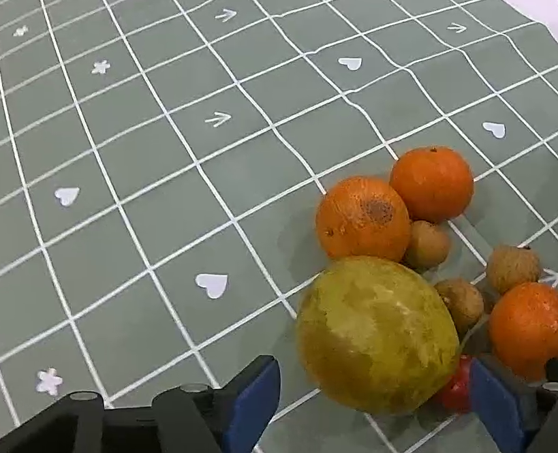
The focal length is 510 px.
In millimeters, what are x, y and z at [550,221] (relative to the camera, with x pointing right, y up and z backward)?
(156, 4, -264)

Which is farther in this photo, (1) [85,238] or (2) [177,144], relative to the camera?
(2) [177,144]

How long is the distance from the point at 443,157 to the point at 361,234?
6.5 cm

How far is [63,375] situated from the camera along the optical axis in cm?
22.7

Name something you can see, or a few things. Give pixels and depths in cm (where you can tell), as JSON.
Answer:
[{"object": "big yellow-green fruit", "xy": [375, 333], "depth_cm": 17.9}, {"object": "green checked tablecloth", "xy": [152, 75], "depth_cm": 32.5}, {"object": "small red fruit", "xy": [457, 389]}]

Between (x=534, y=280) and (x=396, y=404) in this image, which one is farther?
(x=534, y=280)

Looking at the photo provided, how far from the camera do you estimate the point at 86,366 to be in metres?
0.23

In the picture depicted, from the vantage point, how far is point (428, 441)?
20.8cm

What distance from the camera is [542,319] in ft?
0.64

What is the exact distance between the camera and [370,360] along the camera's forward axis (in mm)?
176

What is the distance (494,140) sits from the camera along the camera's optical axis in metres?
0.29

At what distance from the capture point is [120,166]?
288 mm

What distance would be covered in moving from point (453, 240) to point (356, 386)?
116mm

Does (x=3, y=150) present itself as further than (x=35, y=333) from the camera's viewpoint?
Yes

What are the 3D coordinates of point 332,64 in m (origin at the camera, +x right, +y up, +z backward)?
(0.033, 0.108, -0.326)

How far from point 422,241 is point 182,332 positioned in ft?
0.41

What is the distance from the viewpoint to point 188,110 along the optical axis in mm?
308

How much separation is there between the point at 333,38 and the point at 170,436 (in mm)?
313
